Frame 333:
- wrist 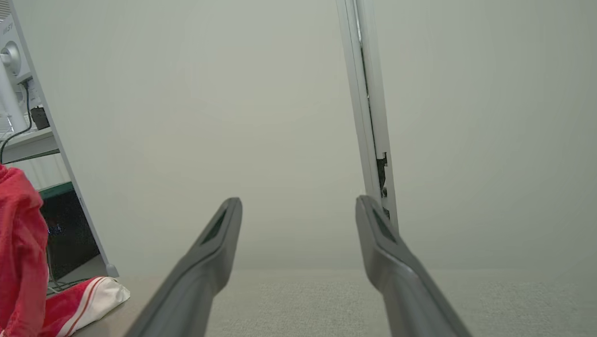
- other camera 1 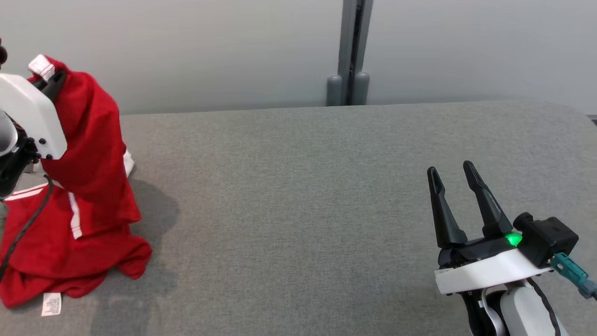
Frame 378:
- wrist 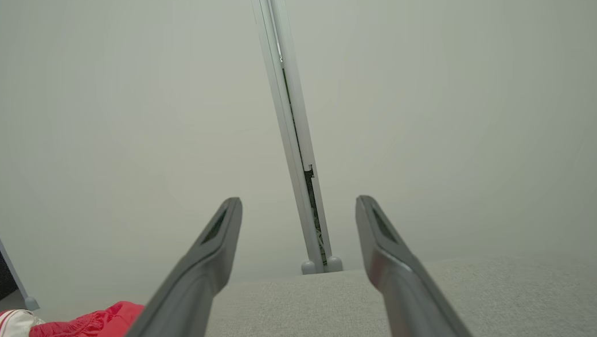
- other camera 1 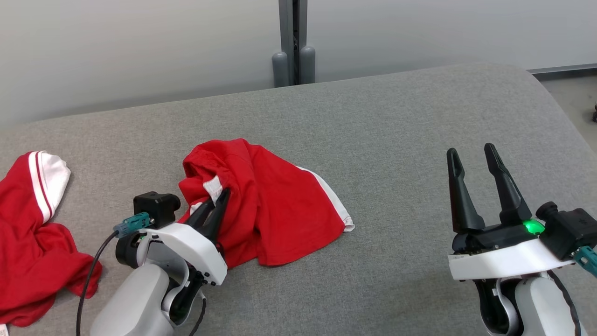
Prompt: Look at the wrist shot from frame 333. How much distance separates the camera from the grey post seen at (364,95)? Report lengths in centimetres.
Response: ~64.1 centimetres

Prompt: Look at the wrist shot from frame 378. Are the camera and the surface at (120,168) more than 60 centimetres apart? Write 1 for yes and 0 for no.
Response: 1

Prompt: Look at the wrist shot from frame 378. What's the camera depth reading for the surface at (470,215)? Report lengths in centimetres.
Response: ~69.9 centimetres

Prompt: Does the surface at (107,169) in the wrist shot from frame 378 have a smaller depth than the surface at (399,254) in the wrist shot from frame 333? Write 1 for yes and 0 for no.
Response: 0

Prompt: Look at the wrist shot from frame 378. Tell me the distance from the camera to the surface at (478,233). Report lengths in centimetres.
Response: ~70.9 centimetres

